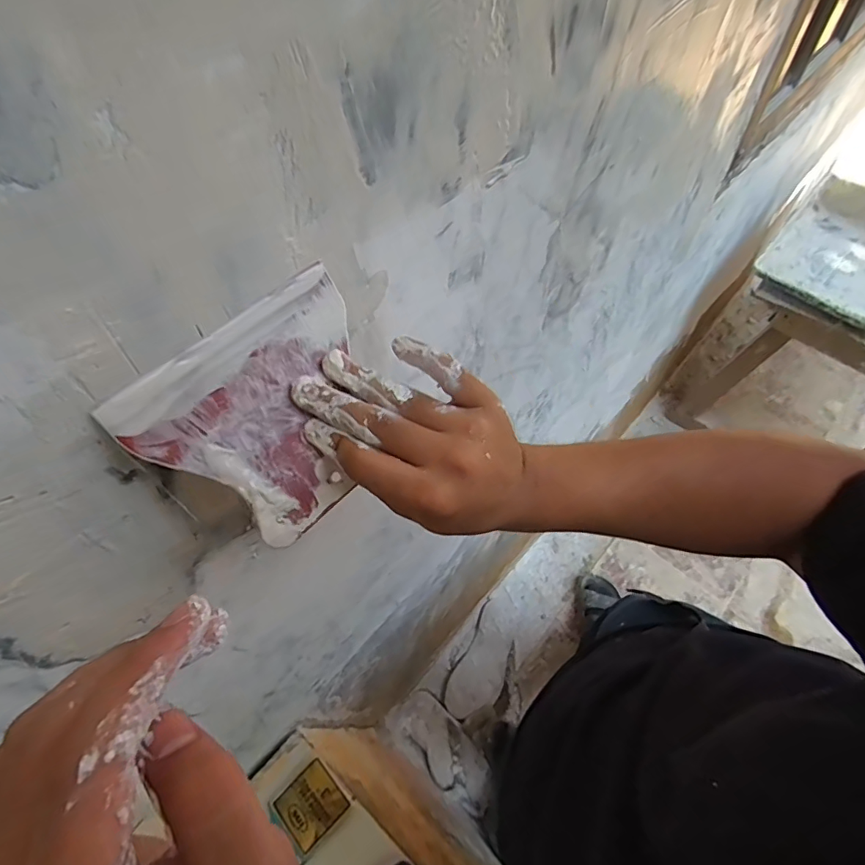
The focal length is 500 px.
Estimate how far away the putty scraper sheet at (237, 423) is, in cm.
25.2
